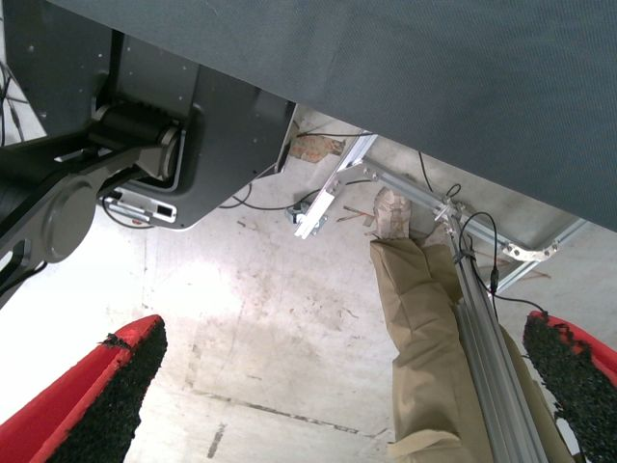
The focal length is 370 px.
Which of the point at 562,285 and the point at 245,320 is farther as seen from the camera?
the point at 245,320

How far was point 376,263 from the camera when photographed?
3.827 ft

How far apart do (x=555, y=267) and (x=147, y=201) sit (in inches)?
57.04

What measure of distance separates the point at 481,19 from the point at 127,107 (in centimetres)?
88.0

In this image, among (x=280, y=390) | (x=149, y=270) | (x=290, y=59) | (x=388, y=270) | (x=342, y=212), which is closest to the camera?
(x=290, y=59)

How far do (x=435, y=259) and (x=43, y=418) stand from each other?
1255 mm

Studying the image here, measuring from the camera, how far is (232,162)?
0.960m

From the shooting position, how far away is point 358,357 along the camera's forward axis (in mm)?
1848

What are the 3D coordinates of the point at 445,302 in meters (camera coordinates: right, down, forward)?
(0.326, 0.188, 0.915)

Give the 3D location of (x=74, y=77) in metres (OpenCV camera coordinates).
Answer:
(-0.566, -0.352, 0.865)

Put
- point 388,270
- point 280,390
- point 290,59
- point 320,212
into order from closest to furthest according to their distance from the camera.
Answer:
point 290,59, point 388,270, point 320,212, point 280,390

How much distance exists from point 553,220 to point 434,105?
128.3 centimetres

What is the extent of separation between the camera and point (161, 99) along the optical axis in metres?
0.897

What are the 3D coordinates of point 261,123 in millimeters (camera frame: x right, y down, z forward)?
(-129, -252, 911)

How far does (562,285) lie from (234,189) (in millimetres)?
1311

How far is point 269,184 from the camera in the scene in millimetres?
1354

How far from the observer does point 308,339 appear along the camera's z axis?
1.812m

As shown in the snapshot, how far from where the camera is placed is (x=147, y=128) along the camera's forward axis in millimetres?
847

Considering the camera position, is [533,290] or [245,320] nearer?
[533,290]

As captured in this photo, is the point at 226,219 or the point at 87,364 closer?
the point at 87,364

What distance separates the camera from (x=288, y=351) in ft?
6.180

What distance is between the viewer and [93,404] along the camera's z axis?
0.067 meters

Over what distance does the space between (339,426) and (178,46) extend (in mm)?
2433
